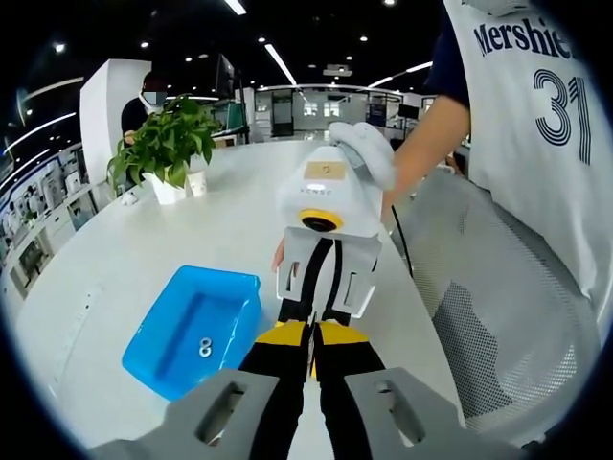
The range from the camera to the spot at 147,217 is 19 inches.
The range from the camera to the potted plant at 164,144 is 15 inches.
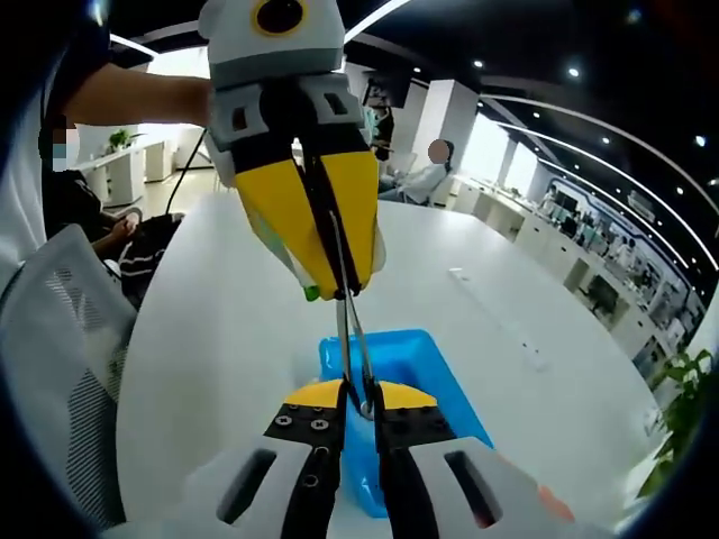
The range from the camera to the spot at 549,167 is 161 inches.
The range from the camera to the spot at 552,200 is 140 inches.
